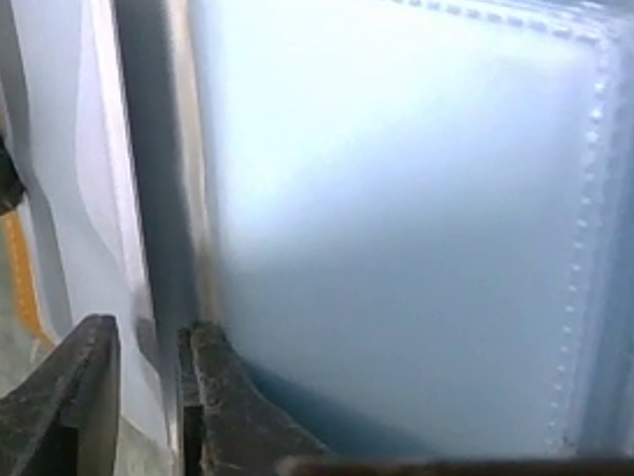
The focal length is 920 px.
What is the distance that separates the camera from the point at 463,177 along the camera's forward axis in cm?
9.0

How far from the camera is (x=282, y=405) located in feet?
0.419

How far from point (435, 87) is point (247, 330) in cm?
5.3

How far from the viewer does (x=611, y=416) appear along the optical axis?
0.092 meters

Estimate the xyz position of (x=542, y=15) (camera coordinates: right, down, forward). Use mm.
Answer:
(19, -19, 80)

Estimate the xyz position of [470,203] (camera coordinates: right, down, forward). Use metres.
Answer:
(0.014, -0.003, 0.091)

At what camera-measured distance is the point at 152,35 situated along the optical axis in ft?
0.421

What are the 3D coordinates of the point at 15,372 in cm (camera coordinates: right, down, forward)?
(-7.9, 3.6, 23.2)

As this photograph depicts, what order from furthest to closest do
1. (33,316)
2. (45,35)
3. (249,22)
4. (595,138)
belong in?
(33,316)
(45,35)
(249,22)
(595,138)

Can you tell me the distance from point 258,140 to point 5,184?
8.0 cm

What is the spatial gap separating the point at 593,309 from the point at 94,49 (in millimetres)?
80

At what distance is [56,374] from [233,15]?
4.9 centimetres

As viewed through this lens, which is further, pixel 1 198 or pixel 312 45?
pixel 1 198

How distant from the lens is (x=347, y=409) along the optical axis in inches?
4.57

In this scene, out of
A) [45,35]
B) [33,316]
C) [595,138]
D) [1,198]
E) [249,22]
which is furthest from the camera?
[33,316]

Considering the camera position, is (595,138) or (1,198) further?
(1,198)

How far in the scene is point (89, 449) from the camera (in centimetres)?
10.3

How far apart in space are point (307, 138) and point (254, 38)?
0.043 ft

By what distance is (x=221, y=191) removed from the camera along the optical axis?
12.2 cm

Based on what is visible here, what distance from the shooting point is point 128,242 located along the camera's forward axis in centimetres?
14.3

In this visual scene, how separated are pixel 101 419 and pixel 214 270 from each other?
0.029 m

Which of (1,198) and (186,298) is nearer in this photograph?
(186,298)

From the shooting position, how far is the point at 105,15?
0.125m
